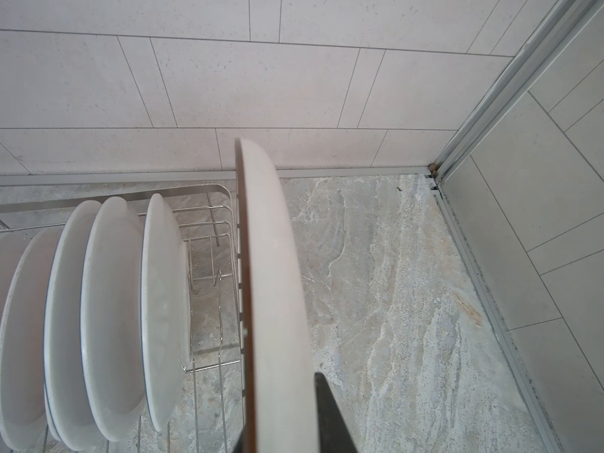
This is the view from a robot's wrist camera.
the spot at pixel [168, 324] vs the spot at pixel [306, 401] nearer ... the spot at pixel [306, 401]
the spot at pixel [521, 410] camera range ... 35 centimeters
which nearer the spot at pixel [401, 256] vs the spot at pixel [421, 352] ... the spot at pixel [421, 352]
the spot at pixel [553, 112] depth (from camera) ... 39 centimeters
